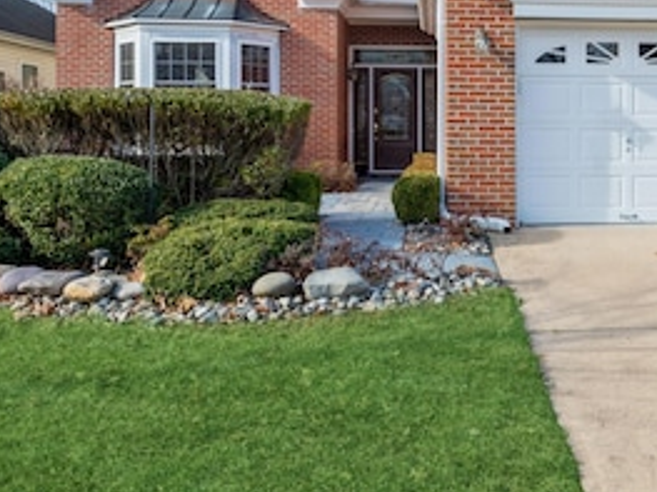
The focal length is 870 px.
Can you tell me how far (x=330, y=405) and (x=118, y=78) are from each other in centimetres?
1277

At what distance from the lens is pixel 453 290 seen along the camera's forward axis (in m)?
6.93

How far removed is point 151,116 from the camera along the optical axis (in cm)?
902

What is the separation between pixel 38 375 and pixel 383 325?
6.83 ft

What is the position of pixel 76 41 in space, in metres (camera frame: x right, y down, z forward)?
(-4.38, -3.69, 16.32)

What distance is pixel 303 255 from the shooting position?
7.28m

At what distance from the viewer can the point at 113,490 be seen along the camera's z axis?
12.7 ft

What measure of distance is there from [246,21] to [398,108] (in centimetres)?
372

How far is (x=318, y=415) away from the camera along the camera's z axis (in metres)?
4.53

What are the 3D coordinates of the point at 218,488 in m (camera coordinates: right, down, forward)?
(-0.41, 0.96, 3.81)

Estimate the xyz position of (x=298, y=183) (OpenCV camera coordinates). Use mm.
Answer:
(-308, -710, 9953)

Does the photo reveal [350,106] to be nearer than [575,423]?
No

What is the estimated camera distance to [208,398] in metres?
4.92

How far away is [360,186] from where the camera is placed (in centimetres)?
1561

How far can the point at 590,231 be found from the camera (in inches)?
364

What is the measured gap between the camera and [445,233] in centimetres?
888

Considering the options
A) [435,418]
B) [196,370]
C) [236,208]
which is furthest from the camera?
[236,208]

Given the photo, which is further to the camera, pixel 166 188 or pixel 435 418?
pixel 166 188

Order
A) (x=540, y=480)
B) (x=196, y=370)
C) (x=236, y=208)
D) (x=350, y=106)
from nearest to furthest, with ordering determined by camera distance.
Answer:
(x=540, y=480) → (x=196, y=370) → (x=236, y=208) → (x=350, y=106)

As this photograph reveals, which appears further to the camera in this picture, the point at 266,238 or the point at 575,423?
the point at 266,238

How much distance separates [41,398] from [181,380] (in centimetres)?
69

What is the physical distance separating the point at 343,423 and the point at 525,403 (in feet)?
3.02

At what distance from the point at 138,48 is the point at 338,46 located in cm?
339
